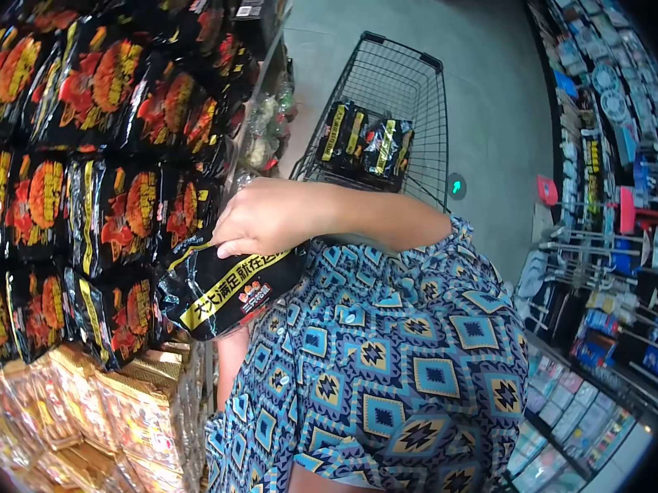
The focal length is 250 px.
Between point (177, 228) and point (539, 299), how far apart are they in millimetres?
2602

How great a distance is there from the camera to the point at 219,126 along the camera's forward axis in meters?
0.527

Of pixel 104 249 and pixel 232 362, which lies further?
pixel 232 362

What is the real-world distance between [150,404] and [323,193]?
20.53 inches

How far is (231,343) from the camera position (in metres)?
0.432

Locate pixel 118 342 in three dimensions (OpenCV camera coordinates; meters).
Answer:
(-0.386, 0.181, 0.321)

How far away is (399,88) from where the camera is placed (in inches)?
36.57

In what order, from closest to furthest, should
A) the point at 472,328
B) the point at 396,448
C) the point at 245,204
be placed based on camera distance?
1. the point at 396,448
2. the point at 472,328
3. the point at 245,204

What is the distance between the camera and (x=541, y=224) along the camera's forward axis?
63.02 inches

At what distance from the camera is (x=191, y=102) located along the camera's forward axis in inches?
15.93

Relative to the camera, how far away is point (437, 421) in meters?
0.139

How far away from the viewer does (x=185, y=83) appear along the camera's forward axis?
13.50 inches

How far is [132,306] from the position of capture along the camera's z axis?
1.185 ft

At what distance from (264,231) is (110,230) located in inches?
11.53

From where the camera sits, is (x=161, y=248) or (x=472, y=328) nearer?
(x=472, y=328)

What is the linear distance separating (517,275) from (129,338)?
7.644ft

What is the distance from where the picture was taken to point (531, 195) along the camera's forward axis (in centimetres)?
156.8

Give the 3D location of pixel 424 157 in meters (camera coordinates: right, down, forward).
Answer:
(0.344, -0.316, 0.816)

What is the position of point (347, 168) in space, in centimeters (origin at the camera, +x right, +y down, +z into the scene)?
(5.5, -22.3, 70.0)

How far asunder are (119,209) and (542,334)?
102.50 inches

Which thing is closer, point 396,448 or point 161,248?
point 396,448

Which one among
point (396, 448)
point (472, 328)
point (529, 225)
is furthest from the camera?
point (529, 225)

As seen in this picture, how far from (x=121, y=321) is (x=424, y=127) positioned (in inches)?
42.61
